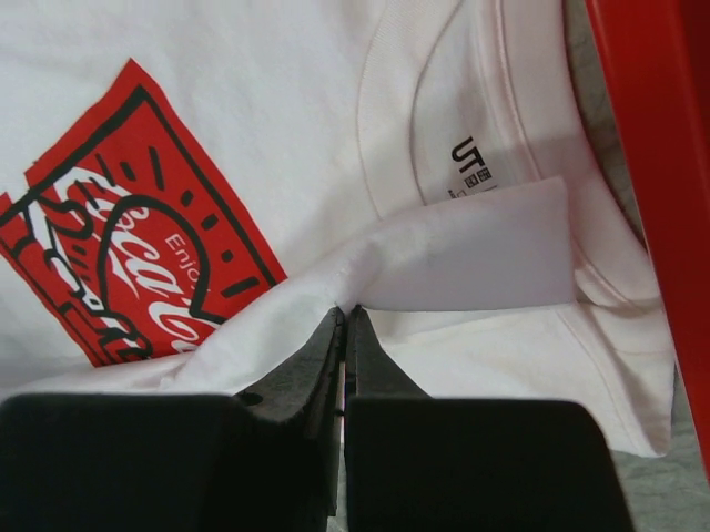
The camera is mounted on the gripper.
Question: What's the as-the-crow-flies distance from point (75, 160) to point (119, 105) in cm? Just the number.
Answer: 6.0

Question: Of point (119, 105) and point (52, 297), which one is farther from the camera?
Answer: point (52, 297)

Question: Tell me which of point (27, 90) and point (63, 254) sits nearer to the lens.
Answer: point (27, 90)

